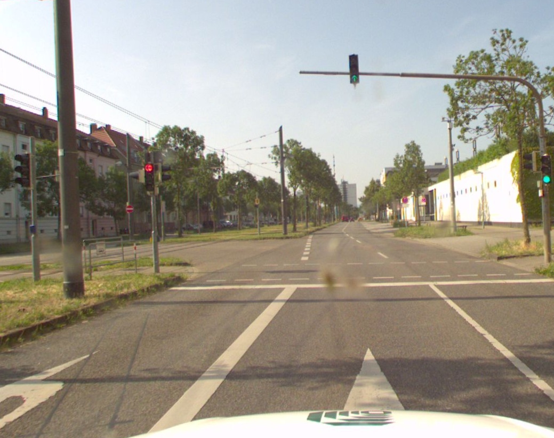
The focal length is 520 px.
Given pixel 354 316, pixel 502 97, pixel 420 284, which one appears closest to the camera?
pixel 354 316

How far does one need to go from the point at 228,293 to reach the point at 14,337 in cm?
449

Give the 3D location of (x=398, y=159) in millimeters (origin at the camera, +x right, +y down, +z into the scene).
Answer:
(11931, -5617, 48527)

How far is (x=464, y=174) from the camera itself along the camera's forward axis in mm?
55390

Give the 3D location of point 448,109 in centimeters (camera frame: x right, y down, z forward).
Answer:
(626, -388, 1791)

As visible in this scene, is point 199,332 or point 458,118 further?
point 458,118

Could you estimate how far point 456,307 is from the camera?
8.20 m

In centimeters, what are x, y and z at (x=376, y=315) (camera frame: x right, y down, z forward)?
(161, 149, 800)

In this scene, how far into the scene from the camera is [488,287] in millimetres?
10245

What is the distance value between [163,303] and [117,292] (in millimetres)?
1128

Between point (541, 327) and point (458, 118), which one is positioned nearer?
point (541, 327)

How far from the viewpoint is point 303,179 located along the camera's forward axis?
4746cm

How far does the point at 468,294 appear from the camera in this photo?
31.0ft

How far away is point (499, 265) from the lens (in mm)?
14634

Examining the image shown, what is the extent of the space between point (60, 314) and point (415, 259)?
12.8m

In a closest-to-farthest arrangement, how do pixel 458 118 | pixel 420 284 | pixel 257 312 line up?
pixel 257 312
pixel 420 284
pixel 458 118

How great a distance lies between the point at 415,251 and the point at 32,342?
18.3 metres

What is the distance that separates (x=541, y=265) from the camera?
12484 millimetres

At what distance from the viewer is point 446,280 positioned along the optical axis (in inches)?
464

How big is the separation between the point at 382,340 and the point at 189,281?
7.95 meters

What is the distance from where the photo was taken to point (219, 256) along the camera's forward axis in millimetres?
22301

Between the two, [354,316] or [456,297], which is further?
[456,297]

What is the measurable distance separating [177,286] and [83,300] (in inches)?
141
